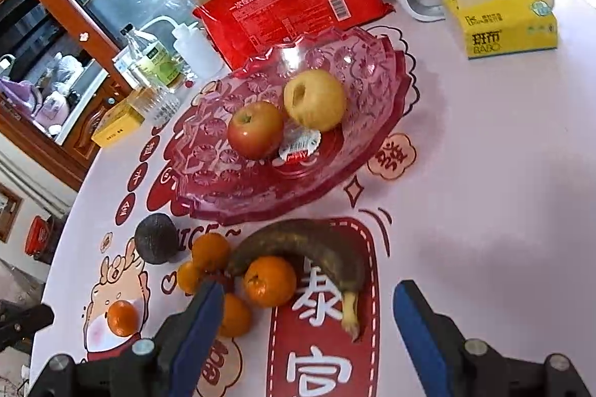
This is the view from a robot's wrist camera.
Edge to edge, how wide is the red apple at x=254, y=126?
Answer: roughly 6.5 centimeters
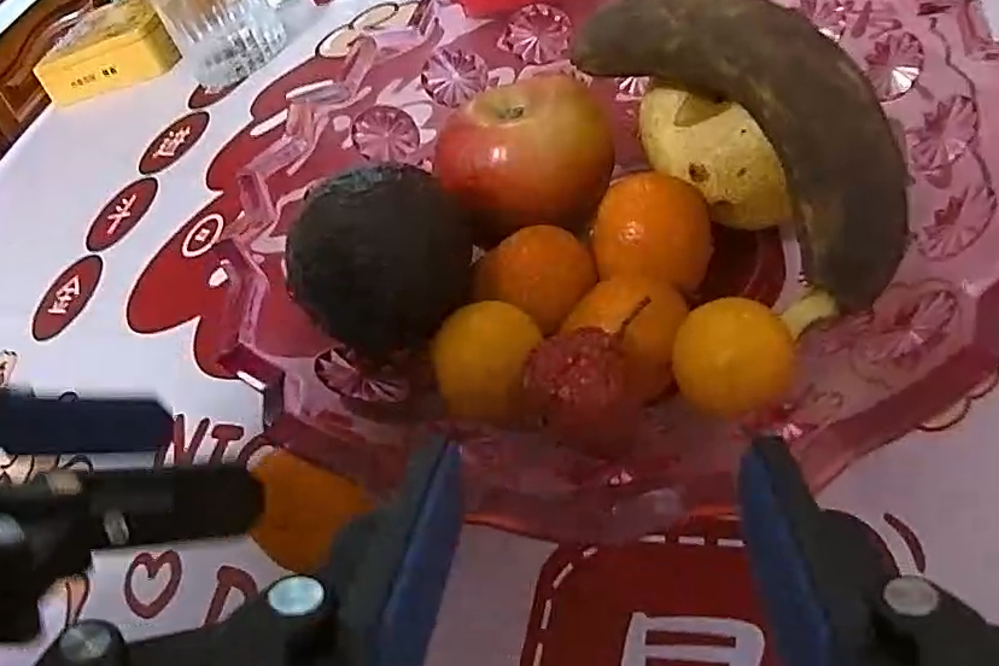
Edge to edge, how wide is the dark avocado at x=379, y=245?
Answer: roughly 5.3 centimeters
